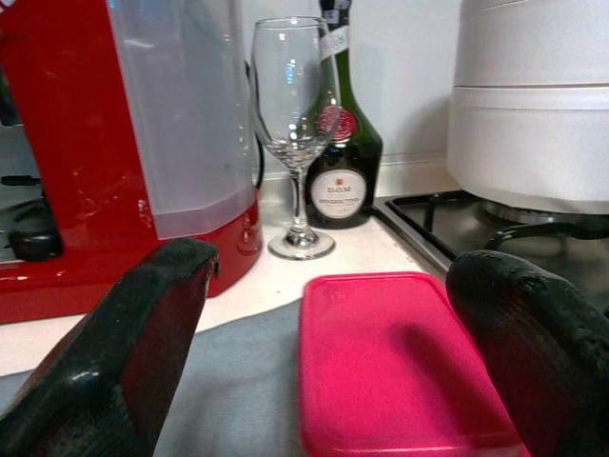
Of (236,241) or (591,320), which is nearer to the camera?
(591,320)

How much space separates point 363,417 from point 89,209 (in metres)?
0.21

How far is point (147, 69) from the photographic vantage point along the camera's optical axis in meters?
0.21

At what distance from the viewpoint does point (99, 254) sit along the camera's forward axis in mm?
243

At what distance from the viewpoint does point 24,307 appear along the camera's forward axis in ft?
0.81

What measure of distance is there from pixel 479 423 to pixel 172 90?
0.21 meters

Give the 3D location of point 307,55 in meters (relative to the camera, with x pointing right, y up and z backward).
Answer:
(0.002, 0.122, -0.280)

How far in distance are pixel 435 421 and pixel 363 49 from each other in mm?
389

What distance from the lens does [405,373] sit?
0.348ft

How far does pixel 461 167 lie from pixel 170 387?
303 mm

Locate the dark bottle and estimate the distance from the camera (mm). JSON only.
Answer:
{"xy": [344, 132], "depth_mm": 341}

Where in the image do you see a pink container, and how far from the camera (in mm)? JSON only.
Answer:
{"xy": [389, 367], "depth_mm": 109}

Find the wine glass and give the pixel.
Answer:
(296, 123)

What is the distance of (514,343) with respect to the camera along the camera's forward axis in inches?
2.95

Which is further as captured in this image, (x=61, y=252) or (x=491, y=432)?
(x=61, y=252)

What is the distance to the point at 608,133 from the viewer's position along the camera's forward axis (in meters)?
0.23

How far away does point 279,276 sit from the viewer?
307 millimetres

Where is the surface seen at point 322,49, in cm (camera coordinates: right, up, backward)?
(1.3, 12.8, -28.5)

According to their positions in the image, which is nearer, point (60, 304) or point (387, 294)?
point (387, 294)

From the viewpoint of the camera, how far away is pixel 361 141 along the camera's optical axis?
1.137 ft
